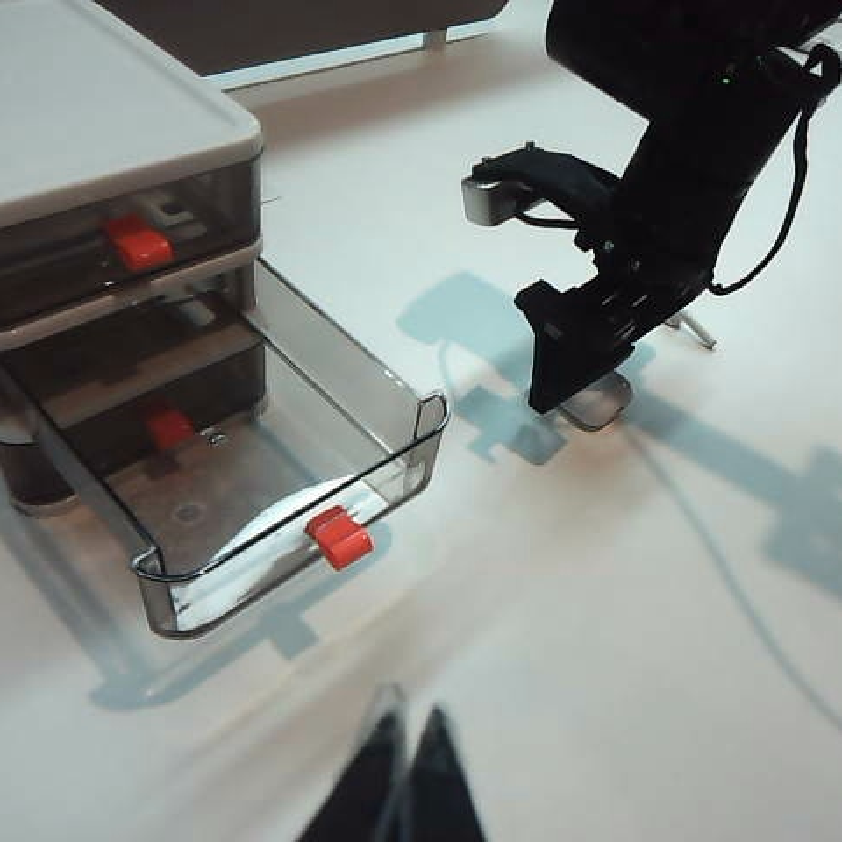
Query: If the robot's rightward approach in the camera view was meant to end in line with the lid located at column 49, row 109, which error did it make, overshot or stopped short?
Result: overshot
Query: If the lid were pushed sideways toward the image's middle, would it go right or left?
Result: right
